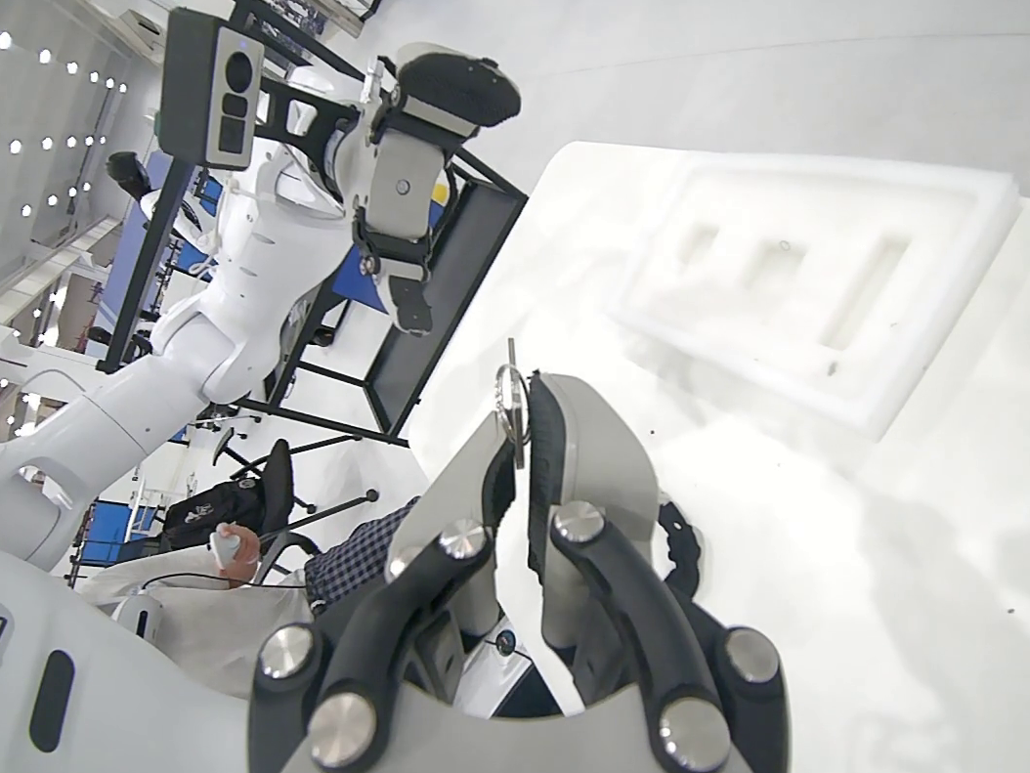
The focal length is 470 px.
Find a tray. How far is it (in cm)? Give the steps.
Pixel: (808, 204)
Opposite edges: (754, 383), (859, 160)
Apparent span = √((859 - 754)² + (383 - 160)²) = 246 px
Actual span ≈ 21.2 cm
Depth = focal length × actual span / apparent span = 470 × 21.2 / 246 = 40.5 cm
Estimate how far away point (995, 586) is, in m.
0.28
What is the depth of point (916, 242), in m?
0.34
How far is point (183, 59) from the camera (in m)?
0.20
